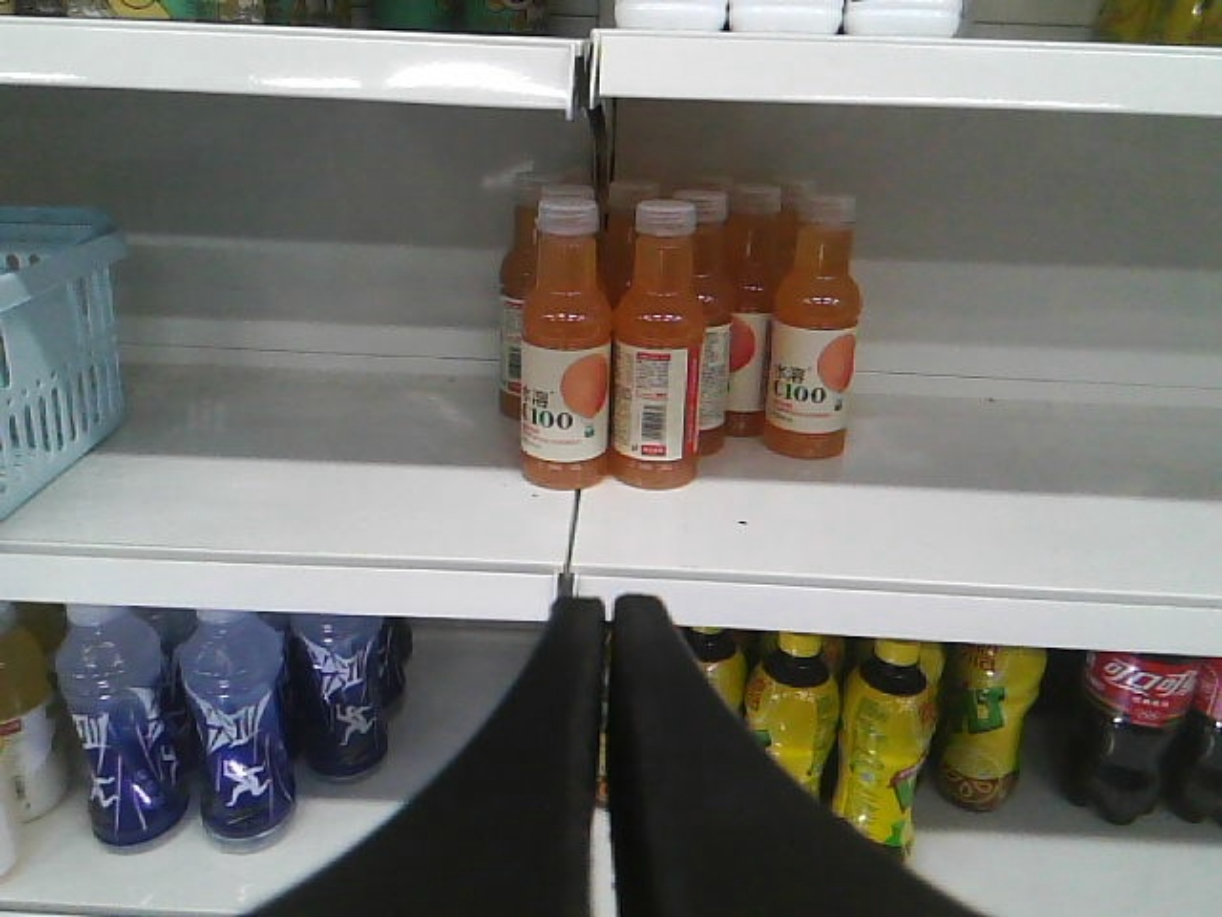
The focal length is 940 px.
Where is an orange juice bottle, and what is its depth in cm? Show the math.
Pixel: (566, 325)
Edges: (561, 488), (572, 200)
Size in pixels = sqrt((572 - 561)^2 + (488 - 200)^2) = 288 px
Physical size: about 19.6 cm
Distance = focal length * physical size / size in pixels = 940 * 19.6 / 288 = 64.0 cm
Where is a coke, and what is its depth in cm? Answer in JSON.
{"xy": [1135, 692], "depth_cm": 73.4}
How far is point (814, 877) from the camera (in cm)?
6.2
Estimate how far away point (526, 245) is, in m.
0.735
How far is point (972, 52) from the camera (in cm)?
43.9
